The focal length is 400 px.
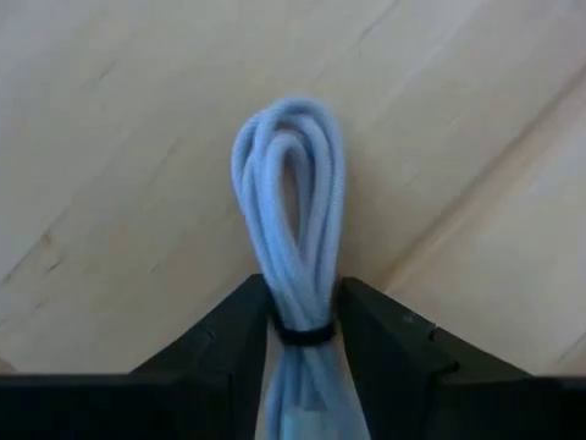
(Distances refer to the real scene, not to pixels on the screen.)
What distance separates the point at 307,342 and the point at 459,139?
0.07 m

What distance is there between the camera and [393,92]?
0.368ft

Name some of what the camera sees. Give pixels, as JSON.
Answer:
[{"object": "light blue-white USB cable", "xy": [289, 201]}, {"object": "black tie", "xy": [303, 333]}]

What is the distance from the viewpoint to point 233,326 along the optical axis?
74 mm

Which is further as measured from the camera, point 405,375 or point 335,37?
point 335,37

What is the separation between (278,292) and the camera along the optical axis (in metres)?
0.10

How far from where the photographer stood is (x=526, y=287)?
113mm

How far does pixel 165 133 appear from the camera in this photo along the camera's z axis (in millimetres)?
115

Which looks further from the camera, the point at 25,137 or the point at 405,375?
the point at 25,137

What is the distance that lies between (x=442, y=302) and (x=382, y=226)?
27mm

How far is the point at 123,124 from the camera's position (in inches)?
4.57

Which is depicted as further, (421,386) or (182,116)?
(182,116)

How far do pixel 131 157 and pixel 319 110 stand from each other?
0.189 feet

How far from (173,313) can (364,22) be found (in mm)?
101

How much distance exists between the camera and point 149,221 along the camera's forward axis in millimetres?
115

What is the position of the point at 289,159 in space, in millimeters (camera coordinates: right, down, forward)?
(-1, -16, 106)

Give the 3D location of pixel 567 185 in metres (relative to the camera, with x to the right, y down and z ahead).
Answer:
(0.075, -0.010, 0.112)

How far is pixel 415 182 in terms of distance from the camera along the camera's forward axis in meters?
0.11
